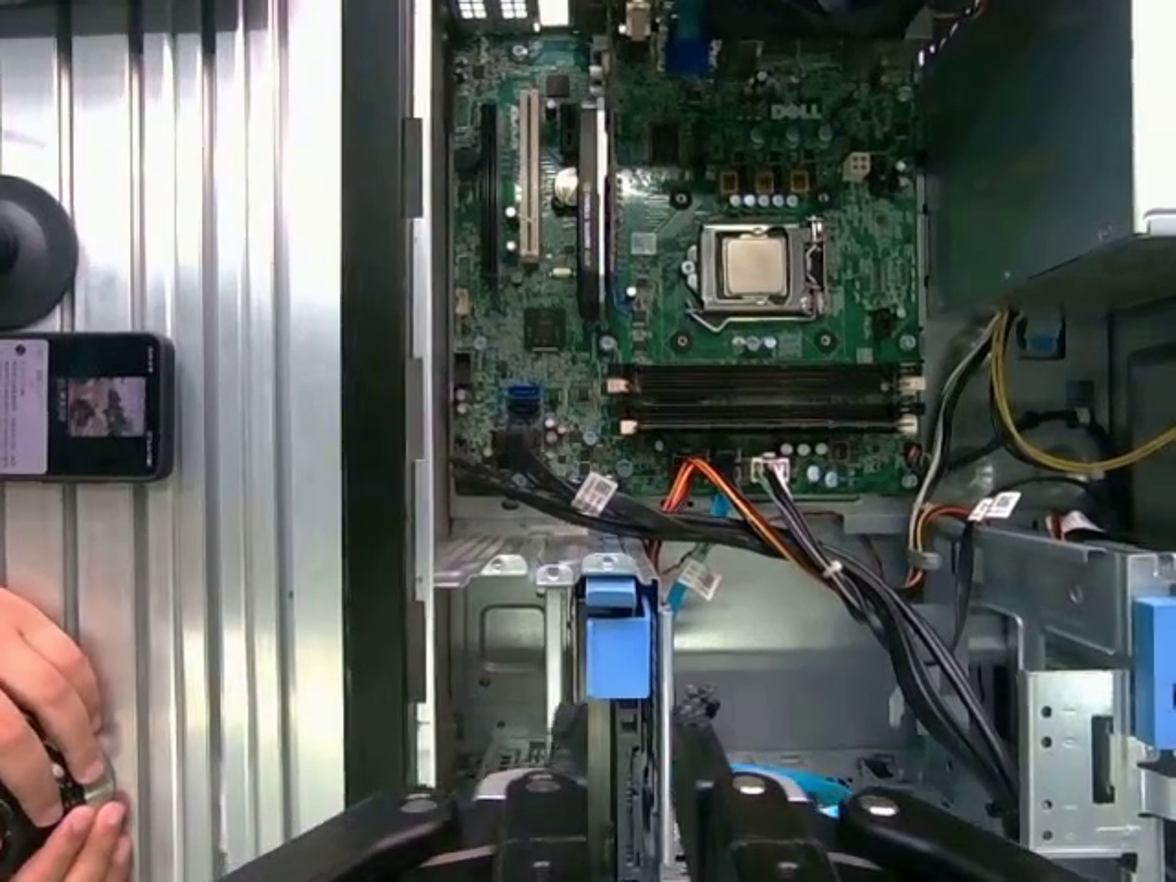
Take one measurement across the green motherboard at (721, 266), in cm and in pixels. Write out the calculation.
True size ≈ 24.4 cm
Edges: (455, 264), (920, 268)
Size in pixels = √((920 − 455)² + (268 − 264)²) = 465 px
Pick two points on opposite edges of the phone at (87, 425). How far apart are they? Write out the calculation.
True size ≈ 7.8 cm
Edges: (87, 333), (87, 480)
Size in pixels = 480 − 333 = 147 px
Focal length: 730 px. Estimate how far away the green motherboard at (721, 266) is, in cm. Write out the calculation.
Distance = focal length × true size / size in pixels = 730 × 24.4 / 465 = 38.3 cm
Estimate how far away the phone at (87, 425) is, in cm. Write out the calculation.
Distance = focal length × true size / size in pixels = 730 × 7.8 / 147 = 38.7 cm
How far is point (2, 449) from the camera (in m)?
0.383
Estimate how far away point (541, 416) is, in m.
0.375
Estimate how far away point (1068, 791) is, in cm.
23.2
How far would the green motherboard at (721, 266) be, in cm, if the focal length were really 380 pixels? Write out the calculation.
Distance = focal length × true size / size in pixels = 380 × 24.4 / 465 = 19.9 cm
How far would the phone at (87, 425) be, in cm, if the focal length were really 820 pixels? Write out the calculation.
Distance = focal length × true size / size in pixels = 820 × 7.8 / 147 = 43.5 cm
